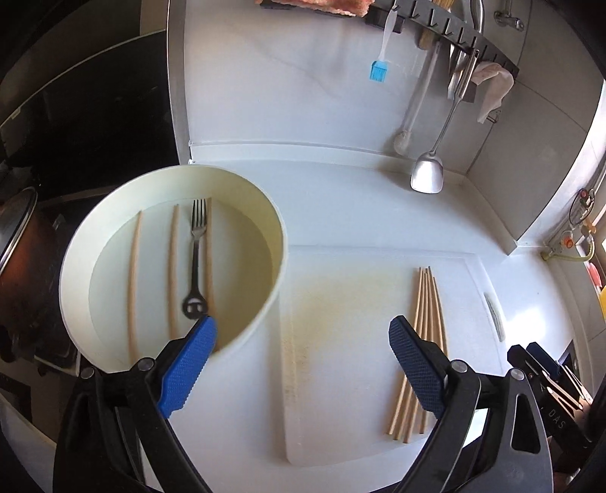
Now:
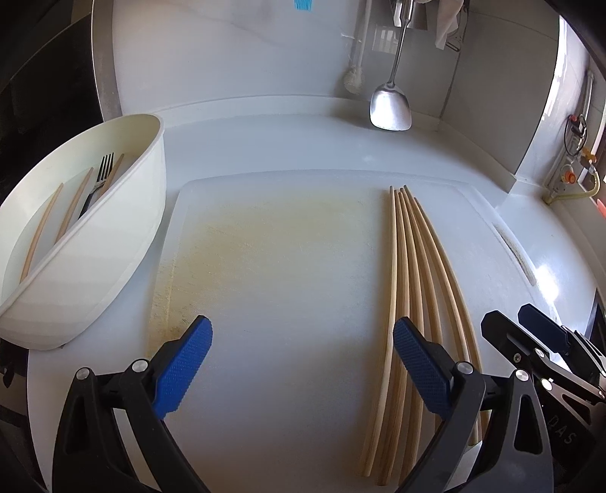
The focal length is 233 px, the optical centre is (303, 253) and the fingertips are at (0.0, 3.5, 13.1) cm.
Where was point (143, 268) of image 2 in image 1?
[266, 319]
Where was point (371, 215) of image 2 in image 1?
[406, 291]
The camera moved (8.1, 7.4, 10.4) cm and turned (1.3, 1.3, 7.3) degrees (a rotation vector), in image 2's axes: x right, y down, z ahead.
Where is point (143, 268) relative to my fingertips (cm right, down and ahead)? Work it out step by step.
Same point in image 1: (266, 319)
Lens distortion: too large to triangulate
Estimated depth ≈ 14.6 cm
Right of the camera ≈ -12.1 cm
Down from the camera ≈ 1.1 cm
Offset = (right, down, depth) − fingertips = (-12.1, 1.1, 14.6) − (0.0, 3.5, 13.1) = (-12.1, -2.4, 1.5) cm
Is that point where the fingertips would close? no
